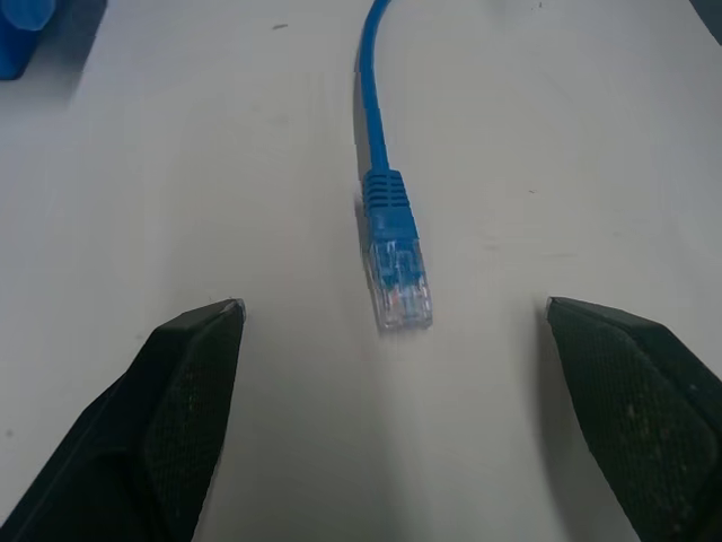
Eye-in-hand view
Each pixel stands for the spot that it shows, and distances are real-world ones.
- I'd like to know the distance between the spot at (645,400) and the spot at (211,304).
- 8.0cm
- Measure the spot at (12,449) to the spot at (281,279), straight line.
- 6.4cm
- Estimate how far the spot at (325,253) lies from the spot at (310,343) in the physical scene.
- 2.3cm
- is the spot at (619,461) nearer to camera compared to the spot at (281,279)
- yes
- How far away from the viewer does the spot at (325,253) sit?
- 10.9cm
